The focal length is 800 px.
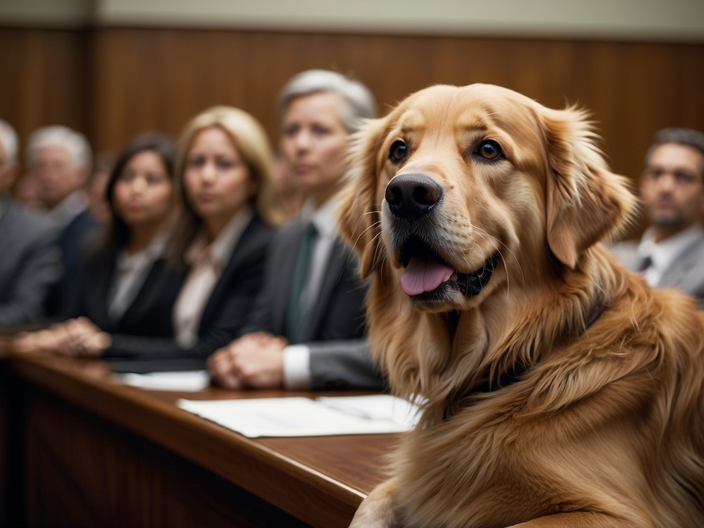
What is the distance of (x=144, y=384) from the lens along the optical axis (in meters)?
2.25

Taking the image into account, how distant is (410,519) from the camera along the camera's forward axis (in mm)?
1223

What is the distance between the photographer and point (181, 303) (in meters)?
3.17

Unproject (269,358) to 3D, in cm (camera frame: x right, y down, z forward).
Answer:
(-23, 26, 219)

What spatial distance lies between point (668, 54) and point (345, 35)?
10.7ft

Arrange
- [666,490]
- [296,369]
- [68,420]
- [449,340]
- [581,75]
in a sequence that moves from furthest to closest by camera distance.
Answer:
[581,75], [68,420], [296,369], [449,340], [666,490]

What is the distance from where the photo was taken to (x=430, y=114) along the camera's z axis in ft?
4.43

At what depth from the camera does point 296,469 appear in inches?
52.0

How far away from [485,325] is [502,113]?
351mm

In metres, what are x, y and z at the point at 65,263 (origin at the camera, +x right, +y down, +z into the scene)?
(-1.70, 0.00, 4.75)

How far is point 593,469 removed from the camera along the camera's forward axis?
43.6 inches

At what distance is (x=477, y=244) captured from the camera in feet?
4.14

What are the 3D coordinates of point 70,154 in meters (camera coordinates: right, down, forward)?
(-2.07, -0.80, 5.88)

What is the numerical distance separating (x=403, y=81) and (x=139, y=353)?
18.5 feet

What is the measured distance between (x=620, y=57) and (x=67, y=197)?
215 inches

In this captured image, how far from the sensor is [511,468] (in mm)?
1127

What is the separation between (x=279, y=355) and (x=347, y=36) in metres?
6.09

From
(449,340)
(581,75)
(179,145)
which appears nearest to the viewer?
(449,340)

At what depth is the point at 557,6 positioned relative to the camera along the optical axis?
7819mm

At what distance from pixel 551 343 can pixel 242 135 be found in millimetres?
2015

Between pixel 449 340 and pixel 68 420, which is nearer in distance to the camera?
pixel 449 340

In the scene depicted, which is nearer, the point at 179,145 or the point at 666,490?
the point at 666,490

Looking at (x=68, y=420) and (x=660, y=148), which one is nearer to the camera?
(x=68, y=420)
